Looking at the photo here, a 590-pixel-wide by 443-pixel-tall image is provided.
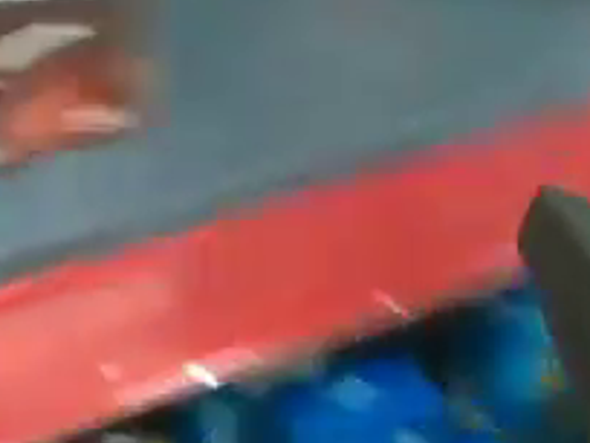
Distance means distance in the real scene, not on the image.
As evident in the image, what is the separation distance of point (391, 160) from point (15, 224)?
0.359 ft

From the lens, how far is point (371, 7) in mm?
365

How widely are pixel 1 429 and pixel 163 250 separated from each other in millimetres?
62

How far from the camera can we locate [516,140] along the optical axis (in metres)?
0.302

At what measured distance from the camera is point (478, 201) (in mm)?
298

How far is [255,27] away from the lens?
1.137ft

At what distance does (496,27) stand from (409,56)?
0.039 metres

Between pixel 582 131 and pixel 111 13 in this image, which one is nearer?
pixel 111 13

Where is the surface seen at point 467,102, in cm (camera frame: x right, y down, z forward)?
(5.1, -3.6, 31.5)

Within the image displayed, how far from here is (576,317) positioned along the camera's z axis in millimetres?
120

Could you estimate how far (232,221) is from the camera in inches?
10.10

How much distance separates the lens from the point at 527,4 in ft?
1.223

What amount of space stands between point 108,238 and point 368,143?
0.285ft

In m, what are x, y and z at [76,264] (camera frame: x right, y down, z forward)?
(-0.057, 0.011, 0.243)

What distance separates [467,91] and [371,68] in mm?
31

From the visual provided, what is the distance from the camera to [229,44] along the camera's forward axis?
13.20 inches

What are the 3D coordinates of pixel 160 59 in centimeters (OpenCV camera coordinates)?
(-4.6, -5.5, 32.3)

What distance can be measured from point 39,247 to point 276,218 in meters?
0.065

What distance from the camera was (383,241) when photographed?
283 millimetres
